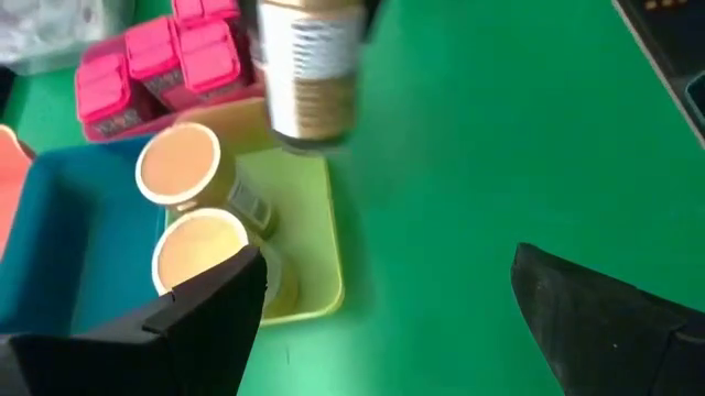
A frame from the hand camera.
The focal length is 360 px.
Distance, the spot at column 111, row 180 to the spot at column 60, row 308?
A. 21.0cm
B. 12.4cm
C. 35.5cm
B
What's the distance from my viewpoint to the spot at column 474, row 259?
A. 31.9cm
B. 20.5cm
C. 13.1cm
A
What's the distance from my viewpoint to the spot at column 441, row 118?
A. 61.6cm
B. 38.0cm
B
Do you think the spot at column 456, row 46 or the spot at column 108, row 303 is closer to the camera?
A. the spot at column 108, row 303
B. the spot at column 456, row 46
A
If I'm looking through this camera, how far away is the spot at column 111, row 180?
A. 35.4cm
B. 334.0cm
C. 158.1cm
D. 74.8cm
A
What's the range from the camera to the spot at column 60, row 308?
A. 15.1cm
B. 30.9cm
B
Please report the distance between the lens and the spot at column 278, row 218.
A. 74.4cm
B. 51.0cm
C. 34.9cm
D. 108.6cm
C
